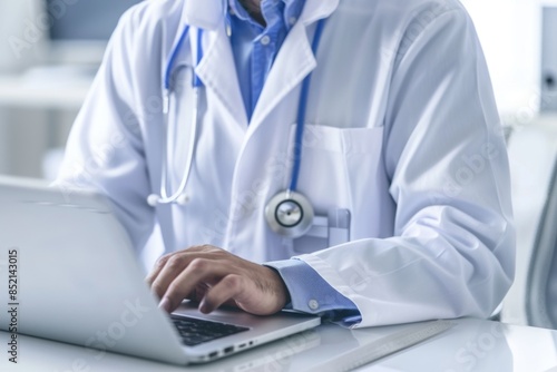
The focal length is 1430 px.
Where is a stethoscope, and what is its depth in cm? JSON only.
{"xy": [281, 204], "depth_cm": 174.1}
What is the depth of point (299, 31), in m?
1.781
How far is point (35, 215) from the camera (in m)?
1.269
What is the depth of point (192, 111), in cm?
186.3
